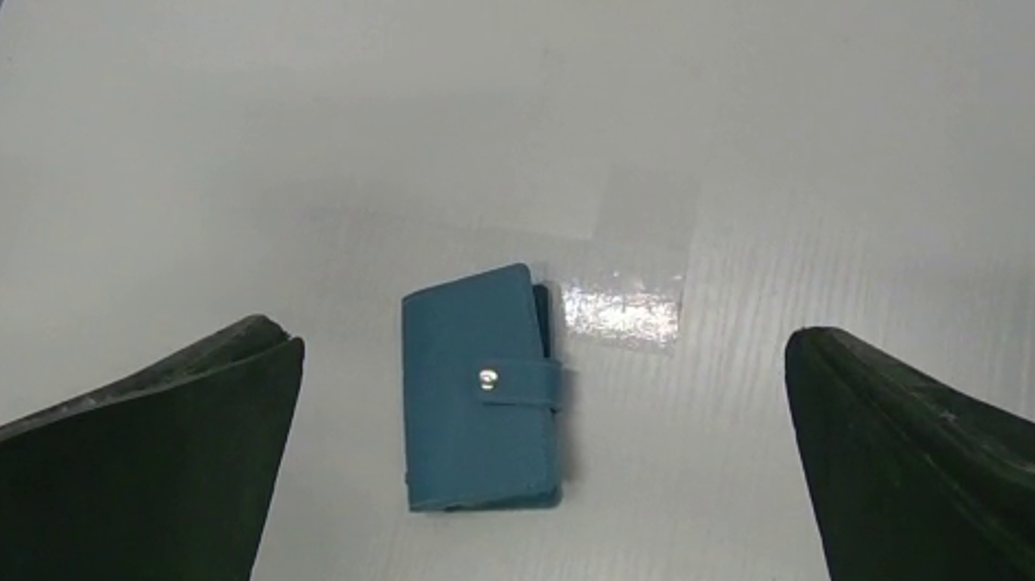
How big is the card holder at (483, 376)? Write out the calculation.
Real size ≈ 10.5 cm
Opposite edges: (478, 274), (487, 506)
Apparent size = √((487 − 478)² + (506 − 274)²) = 232 px
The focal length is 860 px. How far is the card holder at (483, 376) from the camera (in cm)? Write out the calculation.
Distance from the camera = focal length × real size ÷ apparent size = 860 × 10.5 ÷ 232 = 38.9 cm
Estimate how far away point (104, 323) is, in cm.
50.5
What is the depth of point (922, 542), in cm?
9.6
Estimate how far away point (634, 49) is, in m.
0.433
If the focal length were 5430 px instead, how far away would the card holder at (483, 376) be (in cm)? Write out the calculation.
Distance from the camera = focal length × real size ÷ apparent size = 5430 × 10.5 ÷ 232 = 245.8 cm
